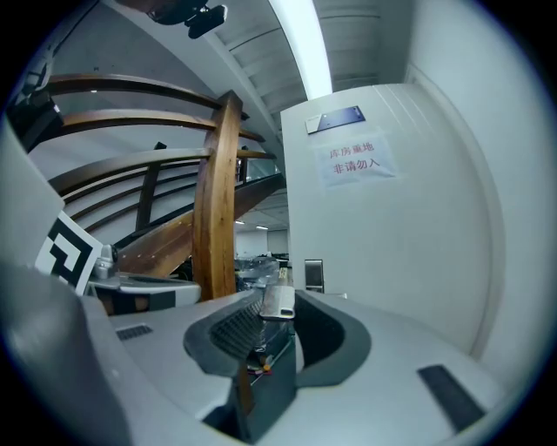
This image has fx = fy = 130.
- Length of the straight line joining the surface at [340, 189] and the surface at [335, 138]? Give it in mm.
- 244 mm
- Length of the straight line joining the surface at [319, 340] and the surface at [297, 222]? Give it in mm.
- 479 mm
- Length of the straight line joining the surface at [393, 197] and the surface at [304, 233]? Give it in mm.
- 362 mm
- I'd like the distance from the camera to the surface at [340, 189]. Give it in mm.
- 469 mm
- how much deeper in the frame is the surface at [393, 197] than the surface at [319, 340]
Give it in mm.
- 311 mm
